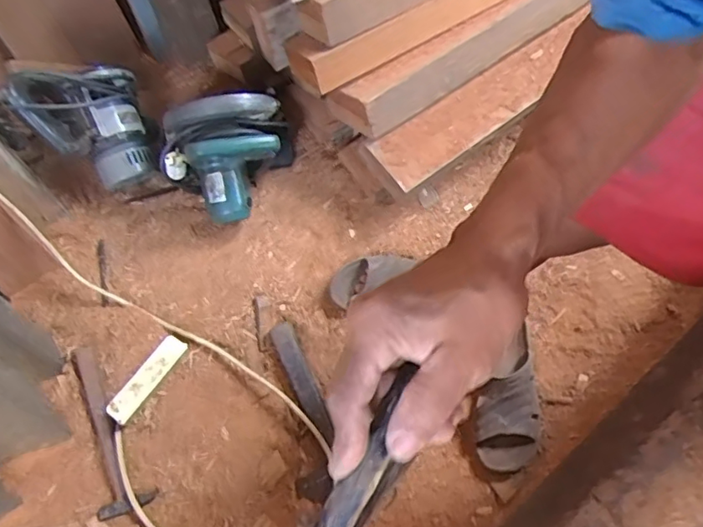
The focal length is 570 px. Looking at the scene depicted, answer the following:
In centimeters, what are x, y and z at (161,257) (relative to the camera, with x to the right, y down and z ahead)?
(-35.0, -1.2, 105.1)

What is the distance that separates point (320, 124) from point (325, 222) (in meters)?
0.200

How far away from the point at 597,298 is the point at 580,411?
0.232 metres

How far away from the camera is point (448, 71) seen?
1053 millimetres

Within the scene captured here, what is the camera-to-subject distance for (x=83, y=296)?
99.8cm

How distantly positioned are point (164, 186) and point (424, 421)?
93.9 cm

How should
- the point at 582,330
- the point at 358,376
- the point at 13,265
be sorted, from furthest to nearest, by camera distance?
the point at 582,330
the point at 13,265
the point at 358,376

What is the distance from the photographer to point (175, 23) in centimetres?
112.5

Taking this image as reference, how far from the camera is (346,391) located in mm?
290

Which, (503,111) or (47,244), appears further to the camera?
(503,111)

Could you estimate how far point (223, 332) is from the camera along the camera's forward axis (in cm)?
101.4

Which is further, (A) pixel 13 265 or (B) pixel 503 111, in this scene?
(B) pixel 503 111

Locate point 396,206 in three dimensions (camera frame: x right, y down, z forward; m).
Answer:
(0.086, -0.110, 1.096)

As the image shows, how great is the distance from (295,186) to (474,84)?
39.3cm

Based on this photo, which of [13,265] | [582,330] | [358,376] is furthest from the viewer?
[582,330]

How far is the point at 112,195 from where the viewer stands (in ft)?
3.467

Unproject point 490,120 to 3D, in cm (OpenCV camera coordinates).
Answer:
(26.5, -27.1, 108.6)

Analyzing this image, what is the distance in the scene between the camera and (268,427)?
1000 mm

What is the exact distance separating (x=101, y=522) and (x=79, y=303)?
36.2 centimetres

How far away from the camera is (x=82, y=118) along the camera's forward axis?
95.6cm

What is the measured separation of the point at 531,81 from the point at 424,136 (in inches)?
10.59

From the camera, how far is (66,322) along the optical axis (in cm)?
98.1

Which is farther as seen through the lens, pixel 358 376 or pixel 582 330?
pixel 582 330
